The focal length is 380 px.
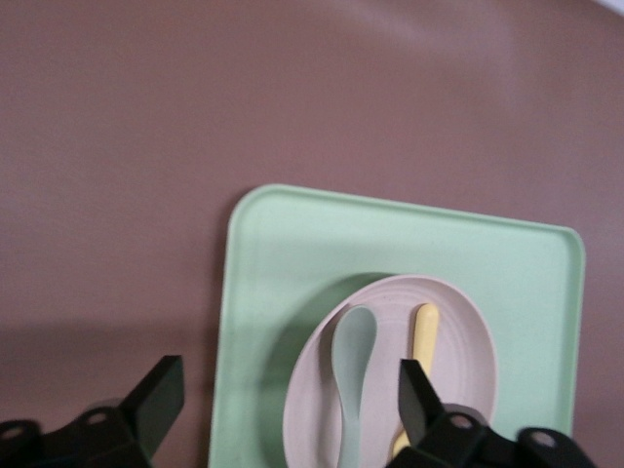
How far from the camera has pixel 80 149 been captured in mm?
225

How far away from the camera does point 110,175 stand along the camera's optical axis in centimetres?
23.2

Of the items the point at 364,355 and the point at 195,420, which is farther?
the point at 364,355

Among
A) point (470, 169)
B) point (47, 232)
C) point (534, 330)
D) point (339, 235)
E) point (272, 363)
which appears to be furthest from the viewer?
point (534, 330)

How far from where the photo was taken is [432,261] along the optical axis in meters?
0.334

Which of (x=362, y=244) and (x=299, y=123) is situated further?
(x=362, y=244)

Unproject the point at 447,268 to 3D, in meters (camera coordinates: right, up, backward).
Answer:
(0.119, -0.027, -0.341)

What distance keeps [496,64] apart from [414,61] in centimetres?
10.1

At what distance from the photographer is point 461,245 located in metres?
0.348

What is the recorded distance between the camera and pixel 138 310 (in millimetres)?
239

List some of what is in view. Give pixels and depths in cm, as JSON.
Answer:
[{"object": "fork", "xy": [426, 332], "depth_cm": 30.6}, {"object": "plate", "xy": [468, 356], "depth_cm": 32.7}, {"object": "spoon", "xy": [353, 356], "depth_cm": 28.0}]

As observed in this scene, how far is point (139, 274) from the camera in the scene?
239 millimetres

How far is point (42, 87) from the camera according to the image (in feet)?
0.712

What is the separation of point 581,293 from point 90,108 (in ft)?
1.595

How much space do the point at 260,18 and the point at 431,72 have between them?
6.17 inches

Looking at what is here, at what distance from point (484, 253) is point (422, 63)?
7.23 inches

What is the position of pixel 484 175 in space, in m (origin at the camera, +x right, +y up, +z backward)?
(0.162, 0.061, -0.361)

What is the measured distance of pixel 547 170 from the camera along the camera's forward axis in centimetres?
39.9
